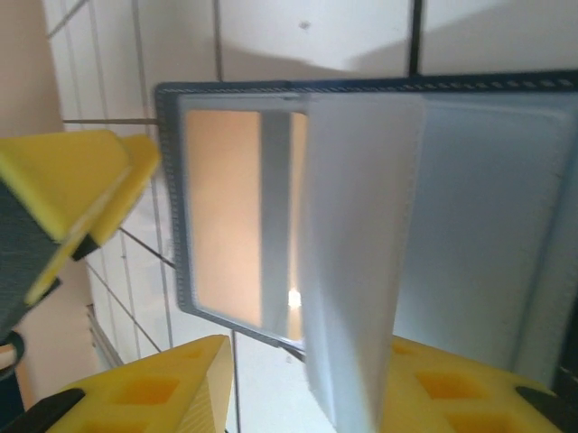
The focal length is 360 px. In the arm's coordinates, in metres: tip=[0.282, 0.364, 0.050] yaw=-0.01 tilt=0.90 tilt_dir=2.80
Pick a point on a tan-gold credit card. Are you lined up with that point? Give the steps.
Tan-gold credit card: at (226, 216)
Going straight down, the gripper lands at: (334, 333)
Error right in the image ≈ -0.058 m
Error up in the image ≈ 0.026 m
Image right, in the arm's axes = (cos(yaw), sin(yaw)) = (cos(-0.01), sin(-0.01)) = (1.000, -0.010)
Image up, in the arm's axes = (-sin(yaw), cos(yaw)) = (0.010, 1.000)
Move = error right × image right + error up × image up = -0.058 × (1.000, -0.010) + 0.026 × (0.010, 1.000) = (-0.058, 0.027) m
Target = tip + move = (0.282, 0.364) + (-0.058, 0.027) = (0.224, 0.391) m
Distance to move = √((-0.058)² + 0.027²) = 0.064 m
Lined up (within 0.02 m)? 0.064 ≥ 0.02, so no
